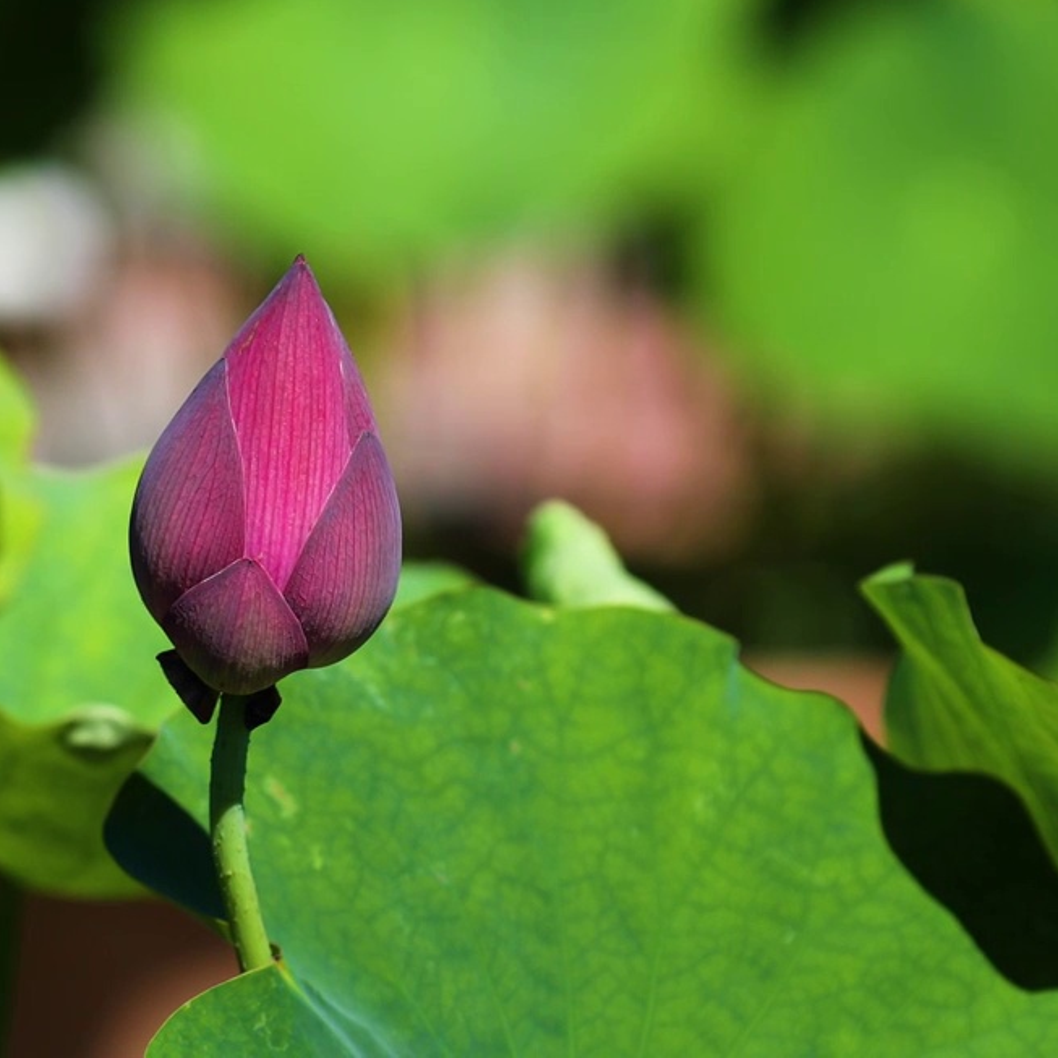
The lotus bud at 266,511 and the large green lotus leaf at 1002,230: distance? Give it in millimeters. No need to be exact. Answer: 1365 mm
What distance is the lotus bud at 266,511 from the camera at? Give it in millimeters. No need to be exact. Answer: 768 mm
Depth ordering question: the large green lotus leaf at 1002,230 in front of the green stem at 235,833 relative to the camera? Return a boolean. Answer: false
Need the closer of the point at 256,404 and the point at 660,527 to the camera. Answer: the point at 256,404
